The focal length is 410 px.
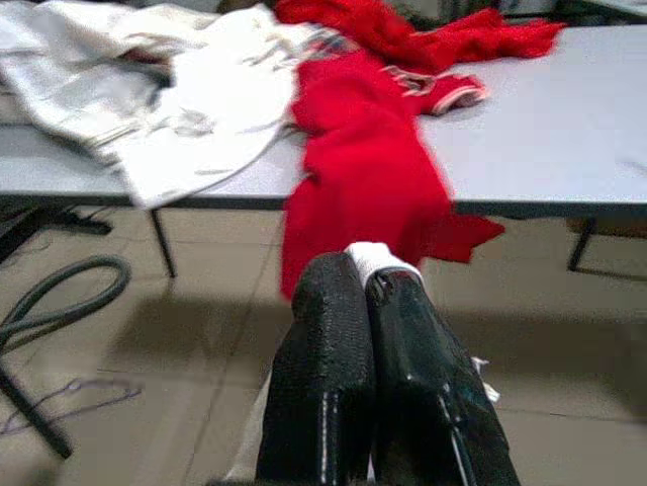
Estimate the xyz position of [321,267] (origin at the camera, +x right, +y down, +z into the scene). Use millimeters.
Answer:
(-1, 5, 83)

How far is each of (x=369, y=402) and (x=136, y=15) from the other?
1.875 ft

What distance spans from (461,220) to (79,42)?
1.414 feet

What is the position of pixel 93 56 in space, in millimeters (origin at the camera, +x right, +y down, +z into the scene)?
(-252, -203, 443)

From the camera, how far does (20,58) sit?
0.441 meters

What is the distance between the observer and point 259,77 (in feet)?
1.587

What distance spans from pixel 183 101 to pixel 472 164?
0.997 feet

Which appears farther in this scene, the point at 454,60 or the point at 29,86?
the point at 454,60

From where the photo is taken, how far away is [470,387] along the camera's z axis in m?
0.059

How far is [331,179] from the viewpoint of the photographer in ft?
1.058

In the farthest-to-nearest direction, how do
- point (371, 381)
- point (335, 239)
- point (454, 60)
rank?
point (454, 60) → point (335, 239) → point (371, 381)

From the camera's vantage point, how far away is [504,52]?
2.223 ft

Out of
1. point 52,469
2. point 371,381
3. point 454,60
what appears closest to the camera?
point 371,381

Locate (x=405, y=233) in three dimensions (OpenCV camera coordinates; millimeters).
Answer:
(62, -9, 326)

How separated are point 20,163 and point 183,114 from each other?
0.542 ft

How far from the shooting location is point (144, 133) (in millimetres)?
430

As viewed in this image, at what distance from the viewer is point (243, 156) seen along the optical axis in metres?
0.392

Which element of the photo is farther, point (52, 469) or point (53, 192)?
point (52, 469)

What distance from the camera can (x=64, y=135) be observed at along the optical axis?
0.411 meters

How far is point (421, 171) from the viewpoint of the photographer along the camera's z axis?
1.098 ft

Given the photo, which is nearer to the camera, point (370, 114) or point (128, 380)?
point (370, 114)

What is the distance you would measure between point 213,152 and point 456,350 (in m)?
0.366

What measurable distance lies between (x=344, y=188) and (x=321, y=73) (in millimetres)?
172
